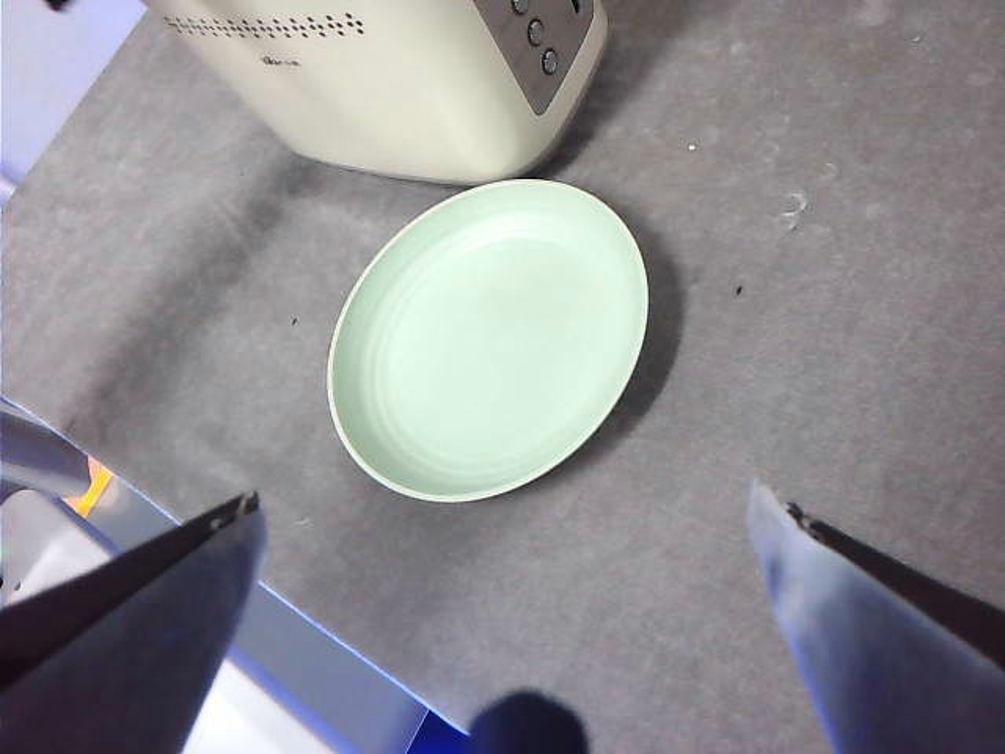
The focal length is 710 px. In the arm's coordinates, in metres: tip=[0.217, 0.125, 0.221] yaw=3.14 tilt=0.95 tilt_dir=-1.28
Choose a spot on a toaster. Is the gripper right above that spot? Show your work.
Toaster: at (427, 90)
Spot straight below the gripper: (695, 667)
Gap right in the image ≈ -0.089 m
Gap up in the image ≈ 0.275 m
Image right, in the arm's axes = (cos(yaw), sin(yaw)) = (cos(3.14), sin(3.14)) = (-1.000, 0.002)
Image up, in the arm's axes = (-sin(yaw), cos(yaw)) = (-0.002, -1.000)
Move = gap right × image right + gap up × image up = -0.089 × (-1.000, 0.002) + 0.275 × (-0.002, -1.000) = (0.088, -0.275) m
Goal = tip + move = (0.217, 0.125) + (0.088, -0.275) = (0.305, -0.150) m
Length of the move = √(0.088² + (-0.275)²) = 0.289 m
Lined up (within 0.02 m)? 0.289 ≥ 0.02, so no
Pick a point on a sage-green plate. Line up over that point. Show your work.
Sage-green plate: at (487, 344)
Spot straight below the gripper: (695, 667)
Gap right in the image ≈ -0.096 m
Gap up in the image ≈ 0.178 m
Image right, in the arm's axes = (cos(yaw), sin(yaw)) = (cos(3.14), sin(3.14)) = (-1.000, 0.002)
Image up, in the arm's axes = (-sin(yaw), cos(yaw)) = (-0.002, -1.000)
Move = gap right × image right + gap up × image up = -0.096 × (-1.000, 0.002) + 0.178 × (-0.002, -1.000) = (0.096, -0.178) m
Goal = tip + move = (0.217, 0.125) + (0.096, -0.178) = (0.313, -0.053) m
Length of the move = √(0.096² + (-0.178)²) = 0.202 m
Lined up before moving (within 0.02 m)? 0.202 ≥ 0.02, so no
